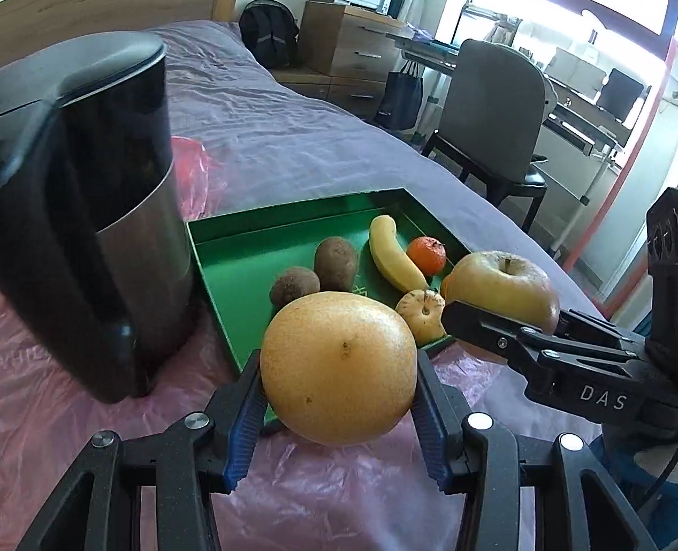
In camera coordinates, the spot at (x=406, y=429) has a depth of 22.8 cm.
Looking at the spot at (x=97, y=218) and the spot at (x=344, y=38), the camera sits closer to the spot at (x=97, y=218).
The estimated depth of the spot at (x=117, y=179) from the camera is 13.0 cm.
The range from the camera to the spot at (x=447, y=199) is 51.3 cm.
Looking through the camera, the spot at (x=426, y=391) is about 9.0 cm away.
The distance separating the spot at (x=117, y=179) and the spot at (x=426, y=391) is roughly 16.2 cm.
The 3D distance between the spot at (x=344, y=38) and the spot at (x=142, y=369) comes to 175.7 cm.
Relative to the camera, the spot at (x=142, y=369) sits at a depth of 22.2 cm.
